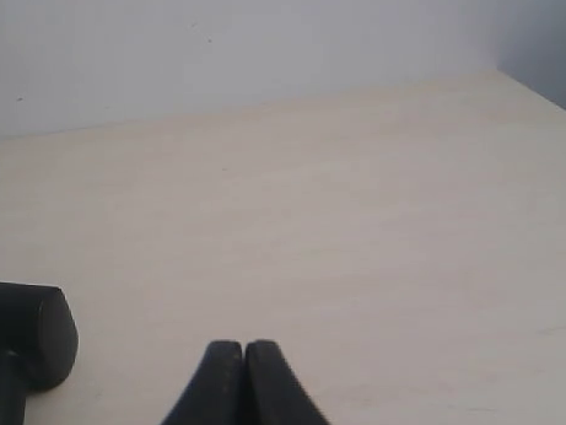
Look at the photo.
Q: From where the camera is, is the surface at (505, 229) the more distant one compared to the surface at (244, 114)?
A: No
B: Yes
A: A
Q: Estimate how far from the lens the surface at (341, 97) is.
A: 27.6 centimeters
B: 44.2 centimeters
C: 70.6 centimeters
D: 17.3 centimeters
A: C
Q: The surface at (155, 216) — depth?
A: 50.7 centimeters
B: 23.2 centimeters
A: A
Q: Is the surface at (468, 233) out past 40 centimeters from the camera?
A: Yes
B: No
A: A
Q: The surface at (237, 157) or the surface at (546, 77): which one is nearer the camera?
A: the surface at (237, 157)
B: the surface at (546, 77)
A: A
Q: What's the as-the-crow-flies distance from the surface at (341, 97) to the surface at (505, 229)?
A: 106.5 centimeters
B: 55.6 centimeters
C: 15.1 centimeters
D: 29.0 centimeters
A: D
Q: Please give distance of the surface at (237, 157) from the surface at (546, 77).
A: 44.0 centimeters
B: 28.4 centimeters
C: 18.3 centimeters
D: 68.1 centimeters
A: A
